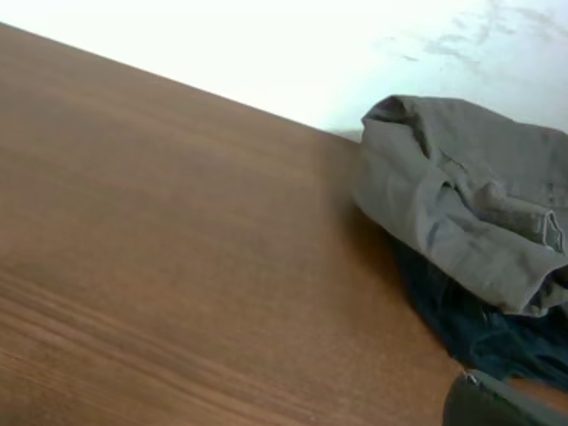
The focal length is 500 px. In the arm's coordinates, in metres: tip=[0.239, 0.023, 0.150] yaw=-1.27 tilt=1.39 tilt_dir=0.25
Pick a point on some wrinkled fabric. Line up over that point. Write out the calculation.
Wrinkled fabric: at (522, 205)
Spot straight below the gripper: below the image
Offset right in the image: about 0.243 m
Offset up in the image: about 0.236 m
Image right, in the arm's axes = (cos(yaw), sin(yaw)) = (cos(-1.27), sin(-1.27)) = (0.296, -0.955)
Image up, in the arm's axes = (-sin(yaw), cos(yaw)) = (0.955, 0.296)
Move = offset right * image right + offset up * image up = 0.243 * (0.296, -0.955) + 0.236 * (0.955, 0.296) = (0.297, -0.162) m
New position = tip + move = (0.239, 0.023) + (0.297, -0.162) = (0.536, -0.139) m
Length of the move = sqrt(0.297^2 + (-0.162)^2) = 0.338 m
Lined up already (within 0.02 m)? 0.338 >= 0.02, so no
